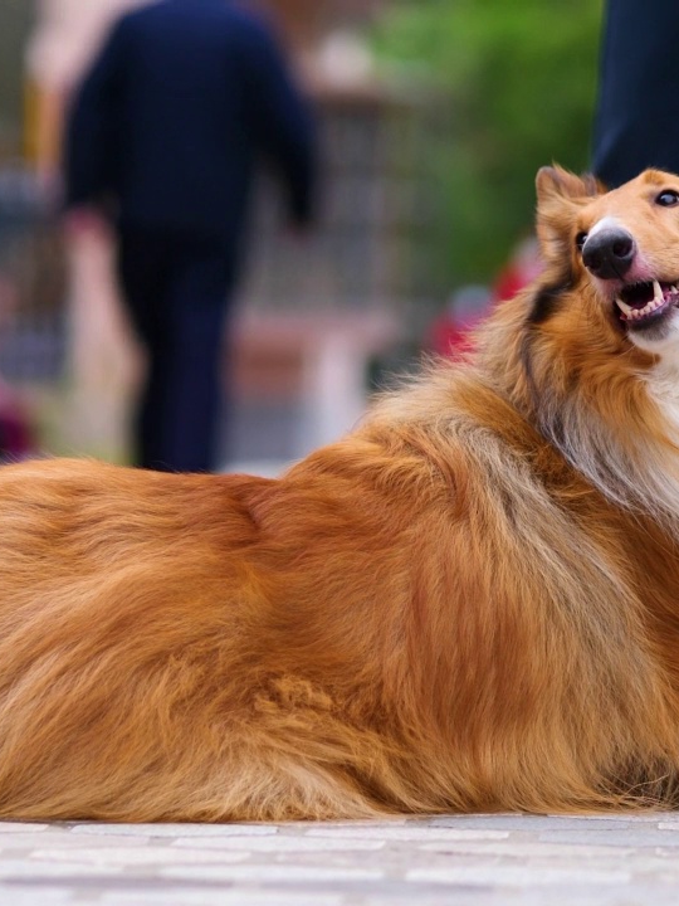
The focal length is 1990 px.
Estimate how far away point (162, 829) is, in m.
2.953
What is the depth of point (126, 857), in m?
2.734
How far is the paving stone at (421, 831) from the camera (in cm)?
296.1
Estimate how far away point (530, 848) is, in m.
2.844
